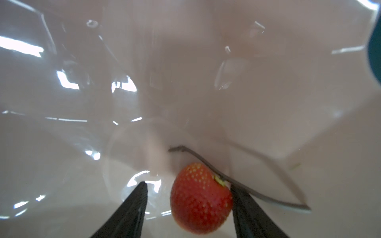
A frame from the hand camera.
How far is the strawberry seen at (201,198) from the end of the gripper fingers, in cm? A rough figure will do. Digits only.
2
